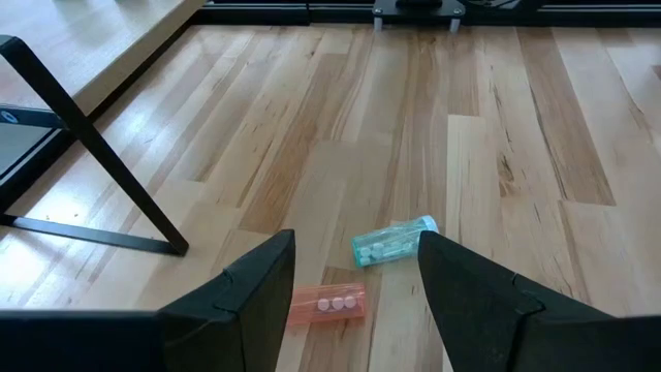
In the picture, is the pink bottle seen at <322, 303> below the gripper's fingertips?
Yes.
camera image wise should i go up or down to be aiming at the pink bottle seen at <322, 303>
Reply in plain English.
Shift down.
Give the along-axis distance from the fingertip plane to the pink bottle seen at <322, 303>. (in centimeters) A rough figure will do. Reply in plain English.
9 centimetres or so.
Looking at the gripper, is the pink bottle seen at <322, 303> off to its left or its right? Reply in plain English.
For the pink bottle seen at <322, 303>, it's left.
